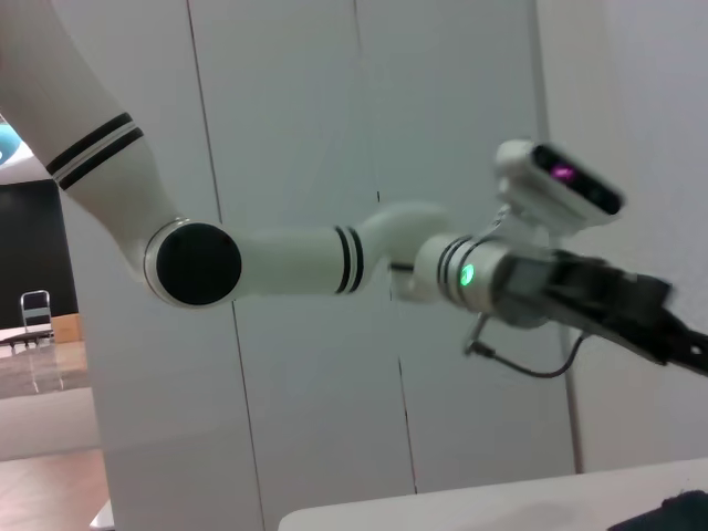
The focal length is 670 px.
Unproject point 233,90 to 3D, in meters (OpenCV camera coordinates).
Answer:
(-0.296, -0.414, 1.560)

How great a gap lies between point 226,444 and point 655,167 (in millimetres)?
1145

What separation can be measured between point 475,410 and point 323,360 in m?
0.37

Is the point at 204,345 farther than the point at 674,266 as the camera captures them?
Yes

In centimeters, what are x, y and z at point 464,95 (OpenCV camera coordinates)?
(23.0, -38.7, 150.4)

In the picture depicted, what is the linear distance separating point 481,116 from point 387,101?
0.21m

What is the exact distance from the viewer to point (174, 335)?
63.30 inches

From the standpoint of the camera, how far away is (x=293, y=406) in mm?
1598

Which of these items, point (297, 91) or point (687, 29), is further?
point (297, 91)

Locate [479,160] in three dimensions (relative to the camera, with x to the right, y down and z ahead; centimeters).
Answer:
(26.6, -24.3, 150.9)

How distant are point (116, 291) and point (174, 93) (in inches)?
19.21

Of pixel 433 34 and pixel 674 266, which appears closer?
pixel 674 266

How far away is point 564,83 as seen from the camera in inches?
52.67

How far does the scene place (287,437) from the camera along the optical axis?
1604mm

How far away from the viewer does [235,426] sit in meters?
1.61

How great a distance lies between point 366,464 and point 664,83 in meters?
1.07

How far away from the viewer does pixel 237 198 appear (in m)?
1.58

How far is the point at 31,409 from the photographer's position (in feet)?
12.36

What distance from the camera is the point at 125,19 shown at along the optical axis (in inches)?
61.68

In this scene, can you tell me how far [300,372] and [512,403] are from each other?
1.634 ft

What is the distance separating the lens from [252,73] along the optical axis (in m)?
1.55
